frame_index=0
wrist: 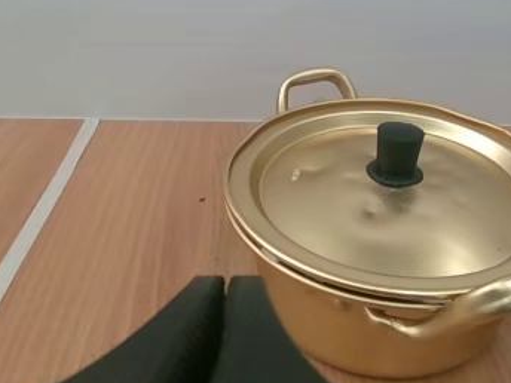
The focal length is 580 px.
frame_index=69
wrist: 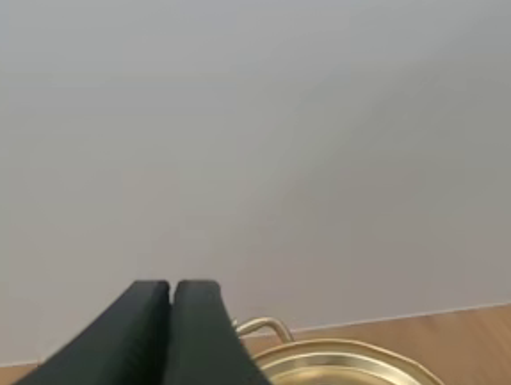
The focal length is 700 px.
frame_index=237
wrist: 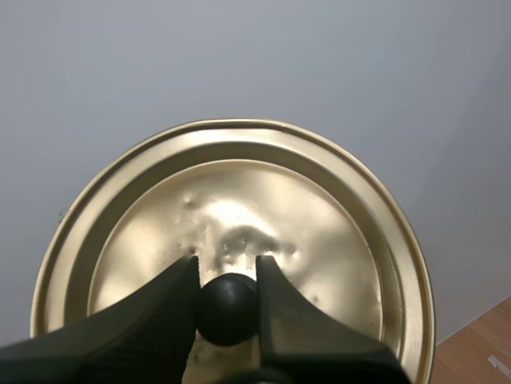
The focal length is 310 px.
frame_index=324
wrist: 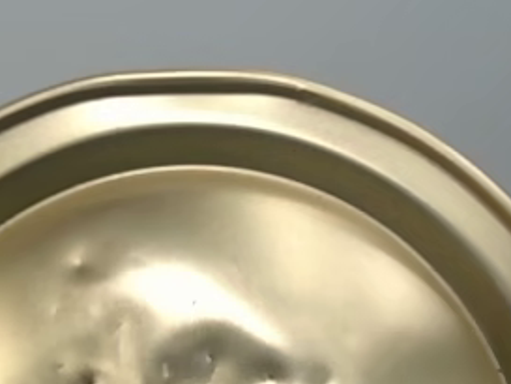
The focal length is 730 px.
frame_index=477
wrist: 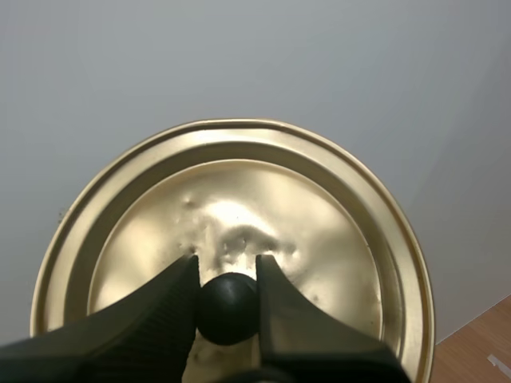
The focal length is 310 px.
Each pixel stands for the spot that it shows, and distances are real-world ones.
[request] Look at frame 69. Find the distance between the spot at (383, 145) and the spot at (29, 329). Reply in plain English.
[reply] Taking depth into account, the spot at (383, 145) and the spot at (29, 329) are 34.6 centimetres apart.
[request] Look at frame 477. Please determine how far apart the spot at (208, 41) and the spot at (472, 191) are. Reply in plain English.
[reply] The vector from the spot at (208, 41) to the spot at (472, 191) has a length of 41.4 centimetres.
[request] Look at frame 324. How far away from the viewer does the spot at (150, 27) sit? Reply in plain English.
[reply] From where the picture was taken, the spot at (150, 27) is about 34.0 centimetres away.
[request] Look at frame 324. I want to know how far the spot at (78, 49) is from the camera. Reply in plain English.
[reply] The estimated depth of the spot at (78, 49) from the camera is 34.0 centimetres.
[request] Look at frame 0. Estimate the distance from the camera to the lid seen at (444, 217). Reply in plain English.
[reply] The camera is separated from the lid seen at (444, 217) by 25.5 centimetres.
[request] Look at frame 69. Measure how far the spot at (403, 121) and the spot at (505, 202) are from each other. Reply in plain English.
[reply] The 3D distance between the spot at (403, 121) and the spot at (505, 202) comes to 12.5 centimetres.
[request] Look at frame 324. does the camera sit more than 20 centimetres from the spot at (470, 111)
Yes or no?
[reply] yes
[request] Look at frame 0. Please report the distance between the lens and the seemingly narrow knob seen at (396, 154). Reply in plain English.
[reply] Looking through the camera, the seemingly narrow knob seen at (396, 154) is about 26.6 centimetres away.
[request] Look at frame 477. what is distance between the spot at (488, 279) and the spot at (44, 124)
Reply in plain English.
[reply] The spot at (44, 124) lies at a distance from the spot at (488, 279) of about 68.8 centimetres.
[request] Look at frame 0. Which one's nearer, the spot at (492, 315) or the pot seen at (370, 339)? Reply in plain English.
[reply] Looking at the spot at (492, 315) and the pot seen at (370, 339), the camera sits closer to the spot at (492, 315).
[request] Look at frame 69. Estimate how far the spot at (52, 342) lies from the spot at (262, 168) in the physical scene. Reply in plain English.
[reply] The spot at (262, 168) and the spot at (52, 342) sit about 24.8 centimetres from each other.
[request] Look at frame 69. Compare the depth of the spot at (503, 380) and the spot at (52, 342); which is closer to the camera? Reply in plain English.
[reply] Comparing the spot at (503, 380) and the spot at (52, 342), the smaller distance from the camera belongs to the spot at (503, 380).
